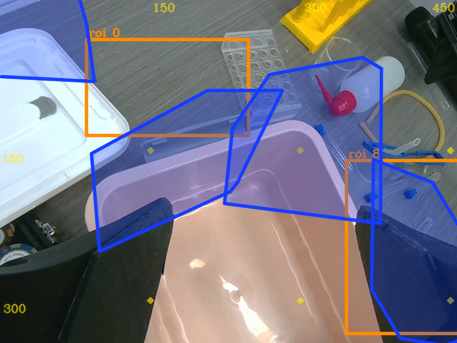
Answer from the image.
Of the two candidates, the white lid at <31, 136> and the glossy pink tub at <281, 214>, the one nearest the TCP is the glossy pink tub.
